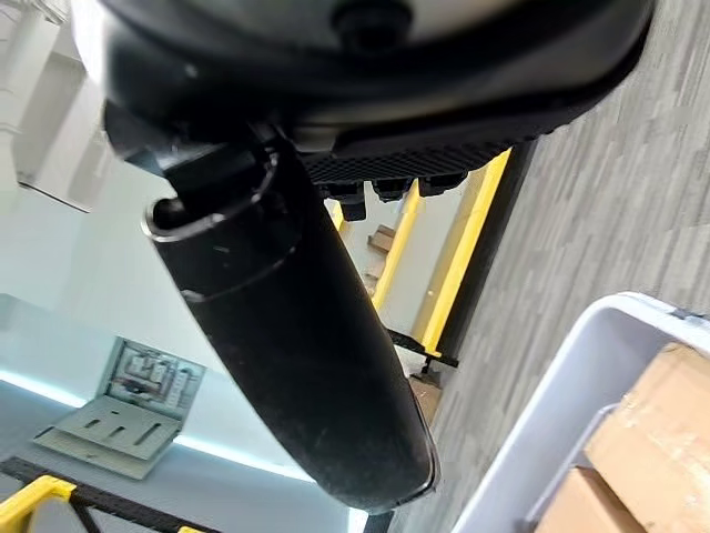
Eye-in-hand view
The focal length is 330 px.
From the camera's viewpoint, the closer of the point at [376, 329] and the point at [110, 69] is the point at [110, 69].
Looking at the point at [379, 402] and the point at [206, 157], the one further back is the point at [379, 402].
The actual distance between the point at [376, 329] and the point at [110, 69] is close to 64 mm.
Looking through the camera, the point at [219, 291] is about 59 mm away.
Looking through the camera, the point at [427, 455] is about 97 mm away.
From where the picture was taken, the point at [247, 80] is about 47 mm away.
